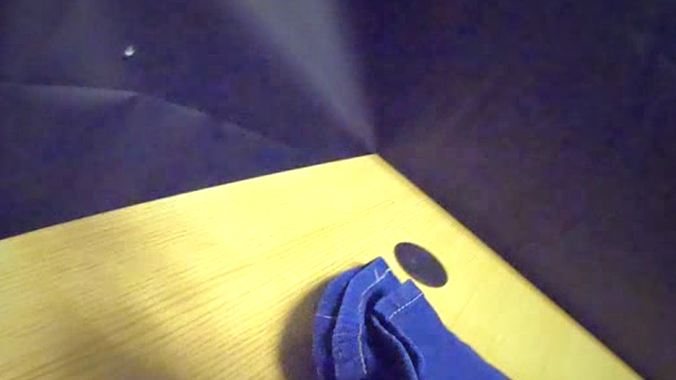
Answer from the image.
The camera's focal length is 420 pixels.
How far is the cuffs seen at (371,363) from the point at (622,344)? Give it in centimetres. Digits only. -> 35
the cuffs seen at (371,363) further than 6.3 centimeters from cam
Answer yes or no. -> yes
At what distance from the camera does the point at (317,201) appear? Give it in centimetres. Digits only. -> 29
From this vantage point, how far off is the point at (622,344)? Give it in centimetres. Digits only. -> 33
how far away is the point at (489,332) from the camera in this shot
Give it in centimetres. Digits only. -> 26
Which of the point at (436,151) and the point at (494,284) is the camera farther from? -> point at (436,151)
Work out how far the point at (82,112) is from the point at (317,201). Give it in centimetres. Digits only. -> 28
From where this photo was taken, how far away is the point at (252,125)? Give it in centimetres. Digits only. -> 43
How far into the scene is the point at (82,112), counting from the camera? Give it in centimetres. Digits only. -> 36
